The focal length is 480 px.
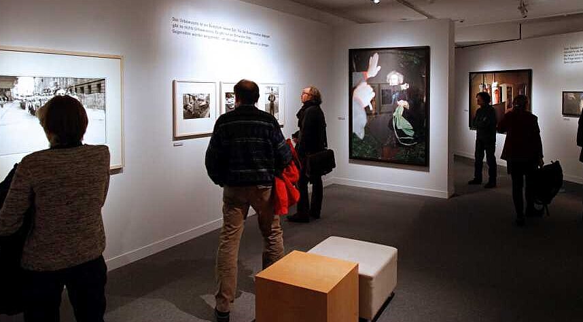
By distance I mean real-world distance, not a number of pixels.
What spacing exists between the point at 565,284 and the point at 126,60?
197 inches

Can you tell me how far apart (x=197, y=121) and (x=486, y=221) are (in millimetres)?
4327

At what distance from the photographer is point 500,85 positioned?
40.0 ft

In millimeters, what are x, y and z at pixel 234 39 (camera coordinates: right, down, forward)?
(-799, -1703, 6663)

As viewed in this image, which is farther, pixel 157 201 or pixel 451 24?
pixel 451 24

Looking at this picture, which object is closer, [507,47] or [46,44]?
[46,44]

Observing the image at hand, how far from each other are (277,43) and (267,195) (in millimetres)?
4405

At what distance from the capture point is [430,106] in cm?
854

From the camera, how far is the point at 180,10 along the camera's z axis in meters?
5.77

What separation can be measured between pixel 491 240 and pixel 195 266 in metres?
3.62

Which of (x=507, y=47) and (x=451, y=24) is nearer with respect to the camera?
(x=451, y=24)

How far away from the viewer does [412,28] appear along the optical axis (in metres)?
8.52

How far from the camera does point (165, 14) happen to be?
5587 mm

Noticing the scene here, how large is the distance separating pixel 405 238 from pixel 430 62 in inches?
148

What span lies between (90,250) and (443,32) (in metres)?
7.31

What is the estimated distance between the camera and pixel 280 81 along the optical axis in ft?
25.6

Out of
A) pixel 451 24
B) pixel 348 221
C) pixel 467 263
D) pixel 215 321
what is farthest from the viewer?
pixel 451 24

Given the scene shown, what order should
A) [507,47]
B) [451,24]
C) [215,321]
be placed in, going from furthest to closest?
1. [507,47]
2. [451,24]
3. [215,321]

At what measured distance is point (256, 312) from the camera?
11.0ft

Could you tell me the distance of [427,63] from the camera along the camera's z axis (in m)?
8.43

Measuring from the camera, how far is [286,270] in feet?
11.3

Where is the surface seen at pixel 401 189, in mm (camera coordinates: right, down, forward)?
(2087, 535, 9016)

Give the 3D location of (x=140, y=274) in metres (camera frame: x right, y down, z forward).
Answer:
(-1.54, 1.16, 4.97)
